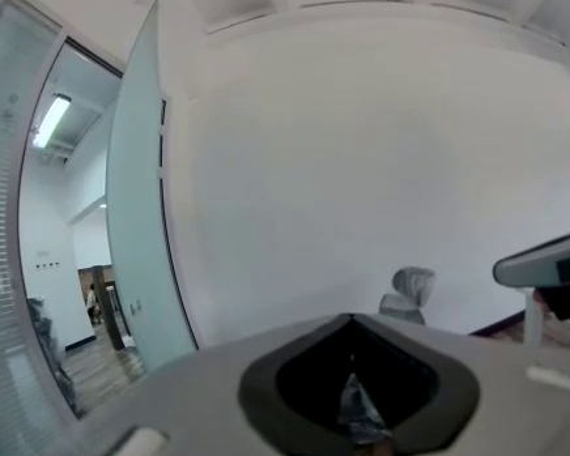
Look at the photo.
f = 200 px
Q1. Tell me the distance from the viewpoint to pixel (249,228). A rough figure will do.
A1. 1.3 m

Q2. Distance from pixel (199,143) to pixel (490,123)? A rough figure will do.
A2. 2.2 m

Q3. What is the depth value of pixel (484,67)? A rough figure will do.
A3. 0.7 m

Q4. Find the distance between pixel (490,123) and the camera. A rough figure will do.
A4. 0.8 m

